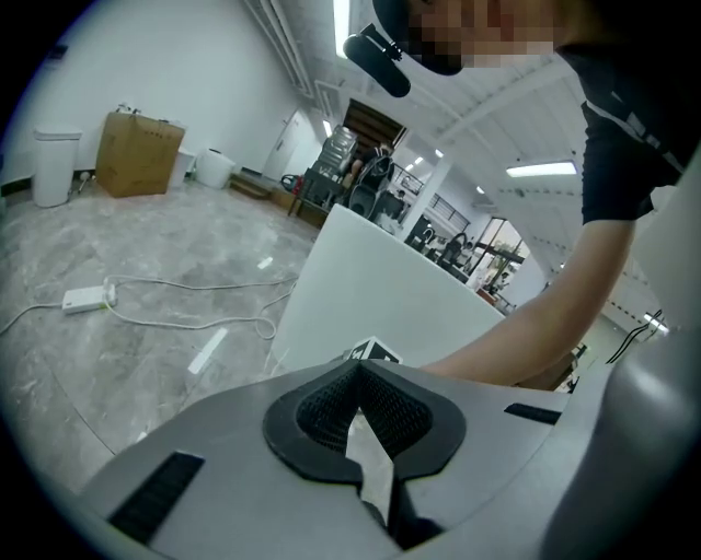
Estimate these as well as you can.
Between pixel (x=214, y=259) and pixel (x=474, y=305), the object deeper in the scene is pixel (x=214, y=259).
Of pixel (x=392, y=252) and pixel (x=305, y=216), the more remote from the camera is pixel (x=305, y=216).
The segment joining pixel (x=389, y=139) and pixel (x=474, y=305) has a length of 4290 mm.
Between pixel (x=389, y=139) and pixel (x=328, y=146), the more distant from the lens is pixel (x=389, y=139).
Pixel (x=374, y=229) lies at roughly 361 mm from the camera.
